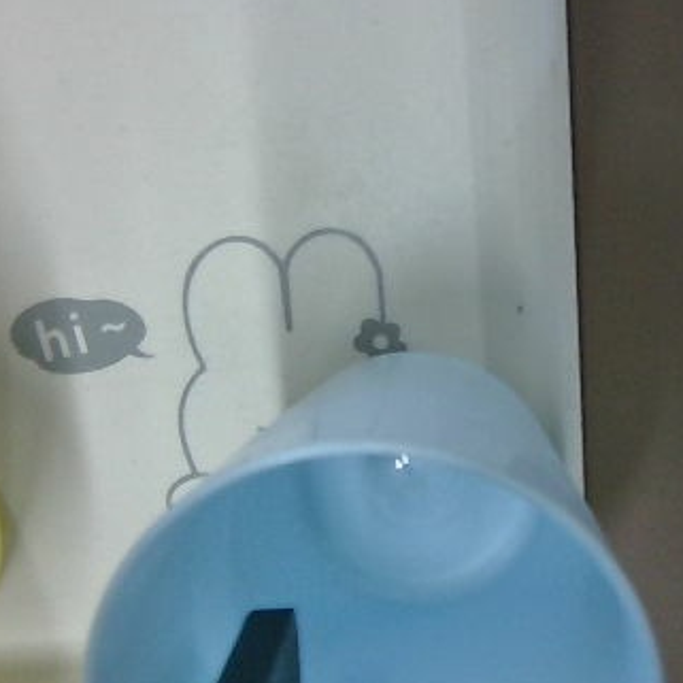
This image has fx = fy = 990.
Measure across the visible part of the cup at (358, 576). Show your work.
Actual size ≈ 6.5 cm
Endpoints: (115, 576), (622, 576)
Apparent size = 622 − 115 = 507 px
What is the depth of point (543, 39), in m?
0.19
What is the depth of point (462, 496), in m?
0.21
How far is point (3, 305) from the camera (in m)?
0.20
